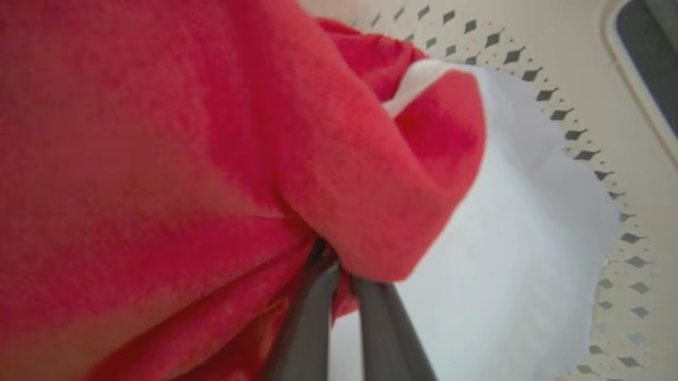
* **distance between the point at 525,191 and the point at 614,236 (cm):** 5
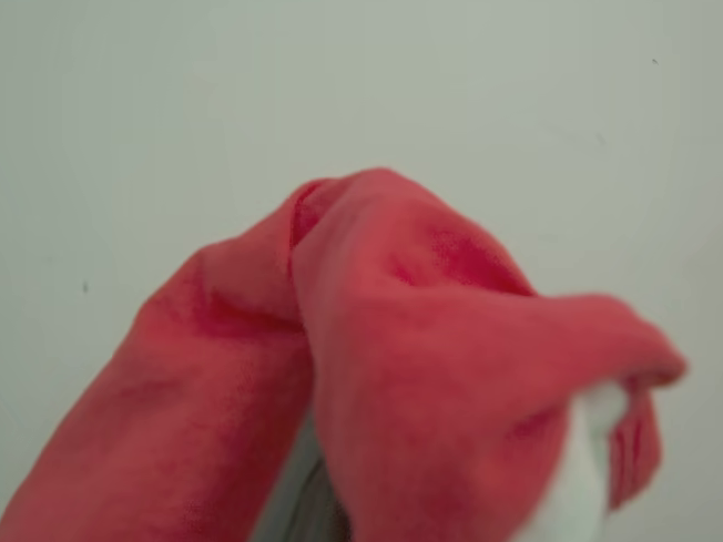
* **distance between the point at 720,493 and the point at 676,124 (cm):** 45
